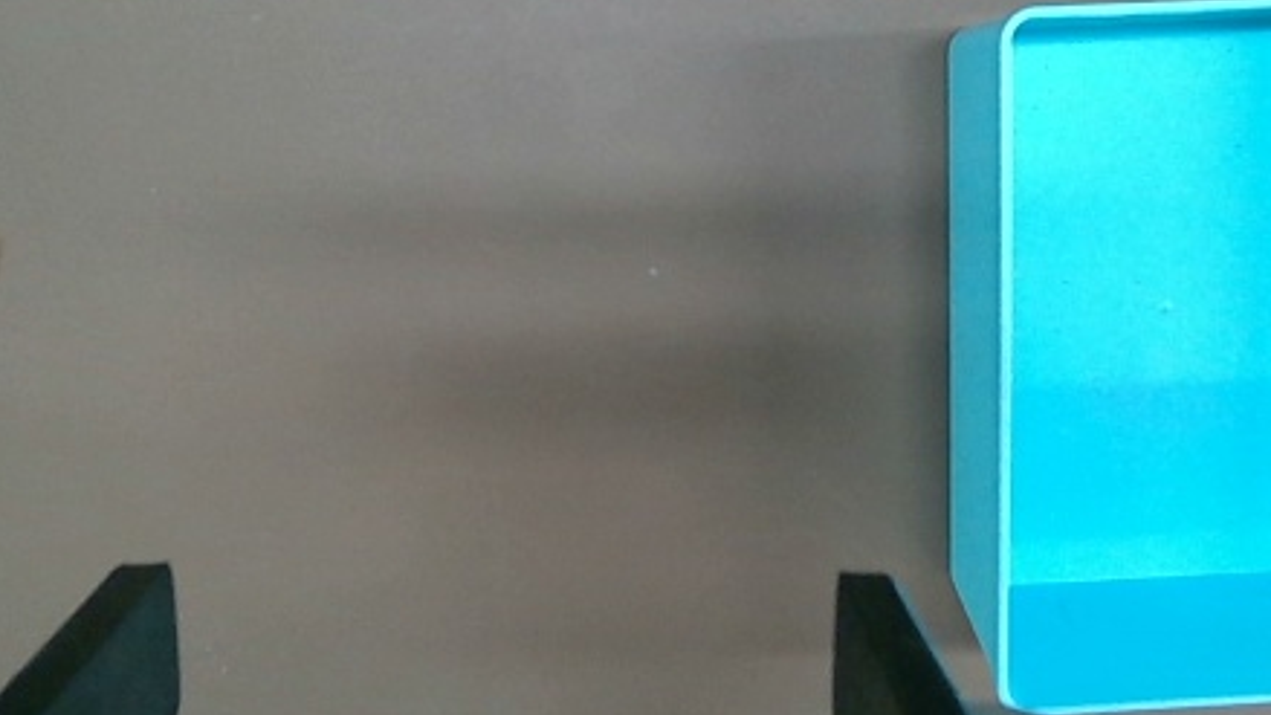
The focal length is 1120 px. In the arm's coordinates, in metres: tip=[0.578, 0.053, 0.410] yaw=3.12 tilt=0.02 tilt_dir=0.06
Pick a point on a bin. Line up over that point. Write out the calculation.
Bin: pixel (974, 334)
Where the gripper would land: (575, 215)
Error right in the image ≈ 0.190 m
Error up in the image ≈ -0.054 m
Image right, in the arm's axes = (cos(yaw), sin(yaw)) = (cos(3.12), sin(3.12)) = (-1.000, 0.022)
Image up, in the arm's axes = (-sin(yaw), cos(yaw)) = (-0.022, -1.000)
Move = error right × image right + error up × image up = 0.190 × (-1.000, 0.022) + (-0.054) × (-0.022, -1.000) = (-0.189, 0.058) m
Goal = tip + move = (0.578, 0.053) + (-0.189, 0.058) = (0.389, 0.111) m
Length of the move = √((-0.189)² + 0.058²) = 0.198 m
Lined up before the move (within 0.02 m)? 0.198 ≥ 0.02, so no
